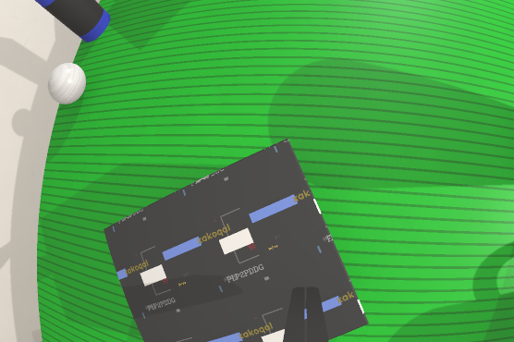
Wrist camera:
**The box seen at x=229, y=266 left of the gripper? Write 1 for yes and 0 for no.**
1

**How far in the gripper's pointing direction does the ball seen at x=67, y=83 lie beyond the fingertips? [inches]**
About 5.5 in

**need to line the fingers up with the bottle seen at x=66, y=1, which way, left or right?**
Left

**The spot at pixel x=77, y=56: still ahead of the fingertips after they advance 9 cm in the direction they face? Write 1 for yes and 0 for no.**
1

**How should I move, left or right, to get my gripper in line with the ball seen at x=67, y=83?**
Left

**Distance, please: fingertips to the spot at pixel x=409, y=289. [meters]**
About 0.111 m

